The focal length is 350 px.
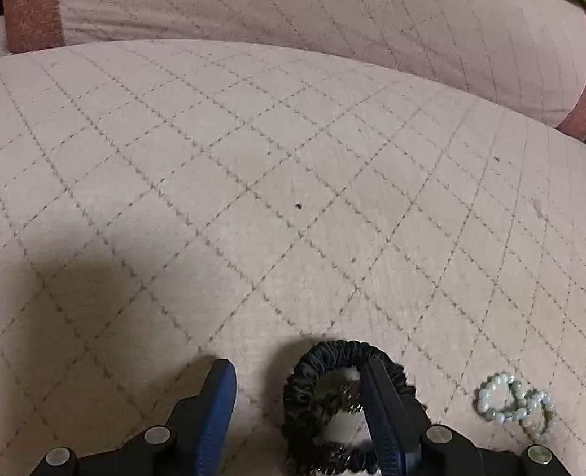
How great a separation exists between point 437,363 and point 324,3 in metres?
0.302

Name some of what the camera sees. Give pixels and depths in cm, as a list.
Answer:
- pink quilted cushion (244, 195): 16.7 cm

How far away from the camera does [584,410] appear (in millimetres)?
145

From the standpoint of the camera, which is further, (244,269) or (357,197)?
(357,197)

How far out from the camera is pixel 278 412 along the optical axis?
0.388 ft

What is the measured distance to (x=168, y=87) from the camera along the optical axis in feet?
0.677

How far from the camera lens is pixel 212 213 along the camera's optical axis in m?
0.158

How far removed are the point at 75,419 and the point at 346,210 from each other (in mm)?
157

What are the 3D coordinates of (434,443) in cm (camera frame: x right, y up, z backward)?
(3.4, -4.7, -6.6)

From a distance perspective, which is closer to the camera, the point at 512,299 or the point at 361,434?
the point at 361,434

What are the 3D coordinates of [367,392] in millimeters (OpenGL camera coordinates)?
(24, -49, -102)

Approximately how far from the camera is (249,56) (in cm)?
25.0

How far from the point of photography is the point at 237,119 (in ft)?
0.651

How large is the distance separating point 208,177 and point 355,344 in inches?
4.18

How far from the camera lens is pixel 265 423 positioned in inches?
4.52

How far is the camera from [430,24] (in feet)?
0.925

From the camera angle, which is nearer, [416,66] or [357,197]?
[357,197]

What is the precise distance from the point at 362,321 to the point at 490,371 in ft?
0.253
